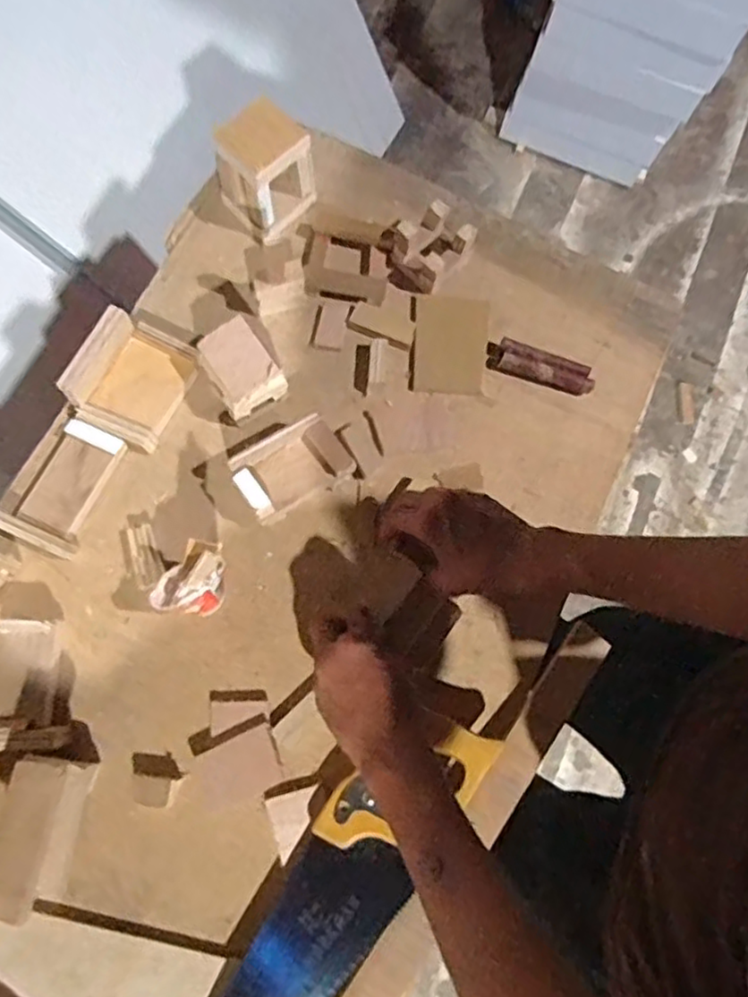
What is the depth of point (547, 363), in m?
0.684
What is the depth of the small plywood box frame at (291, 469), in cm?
63.1
